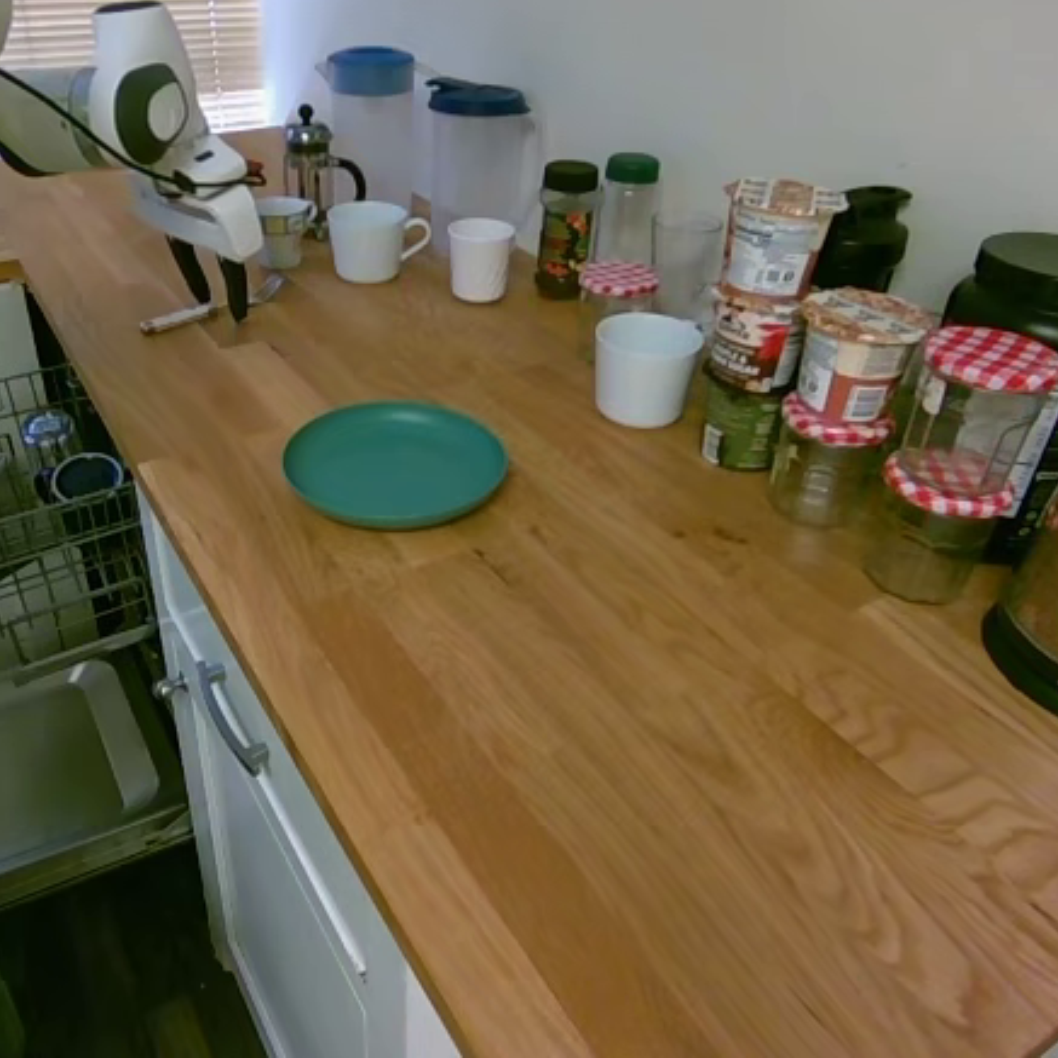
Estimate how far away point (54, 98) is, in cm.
85.6
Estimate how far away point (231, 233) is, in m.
0.977
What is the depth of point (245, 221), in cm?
98.4
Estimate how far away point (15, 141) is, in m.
0.875
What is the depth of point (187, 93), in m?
0.943
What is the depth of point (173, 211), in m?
1.045
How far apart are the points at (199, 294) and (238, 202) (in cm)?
20.0
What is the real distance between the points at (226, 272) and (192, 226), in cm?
6.1
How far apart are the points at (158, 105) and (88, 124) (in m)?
0.067
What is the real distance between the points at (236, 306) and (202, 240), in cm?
8.6
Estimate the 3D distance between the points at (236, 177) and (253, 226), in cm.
5.2
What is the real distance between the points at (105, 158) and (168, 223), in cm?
19.5
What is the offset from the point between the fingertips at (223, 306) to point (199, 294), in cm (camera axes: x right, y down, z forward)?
-3.3, -1.8, 1.5
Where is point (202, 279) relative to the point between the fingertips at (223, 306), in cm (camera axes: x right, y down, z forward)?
-2.8, -3.4, 0.9
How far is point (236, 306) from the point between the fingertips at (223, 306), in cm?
5.5
